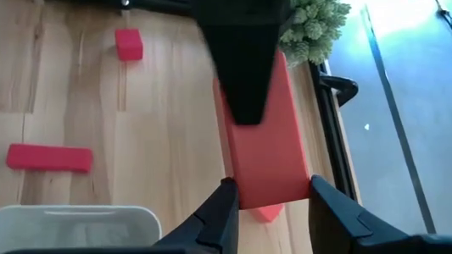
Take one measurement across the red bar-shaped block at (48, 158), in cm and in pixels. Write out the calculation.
Actual span: about 2.6 cm
Endpoints: (48, 170), (50, 147)
Span in the image = sqrt((50 - 48)^2 + (170 - 147)^2) = 23 px
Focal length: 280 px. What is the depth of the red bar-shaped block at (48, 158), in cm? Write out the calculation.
Depth = focal length * actual span / span in the image = 280 * 2.6 / 23 = 31.7 cm
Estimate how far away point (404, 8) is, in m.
2.36
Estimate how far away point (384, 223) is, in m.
0.07
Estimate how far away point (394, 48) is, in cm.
211.3
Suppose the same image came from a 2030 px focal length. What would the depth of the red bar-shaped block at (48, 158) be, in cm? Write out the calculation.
Depth = focal length * actual span / span in the image = 2030 * 2.6 / 23 = 229.5 cm
